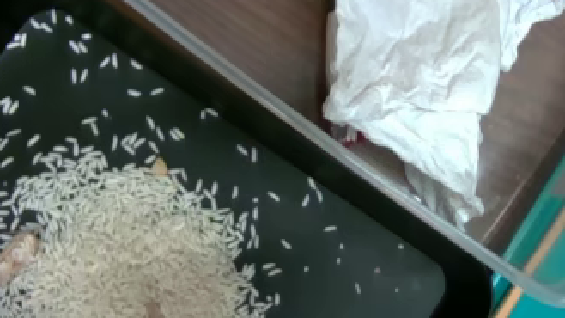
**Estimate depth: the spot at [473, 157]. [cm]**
23.3cm or so.

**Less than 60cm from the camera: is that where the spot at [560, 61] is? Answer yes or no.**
yes

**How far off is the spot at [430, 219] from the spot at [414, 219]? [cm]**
Roughly 7.9cm in a straight line.

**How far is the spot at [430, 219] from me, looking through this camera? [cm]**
It's 19.9cm away.

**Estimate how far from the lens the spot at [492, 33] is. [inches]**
Around 9.3in.

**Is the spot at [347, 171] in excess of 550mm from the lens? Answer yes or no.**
no

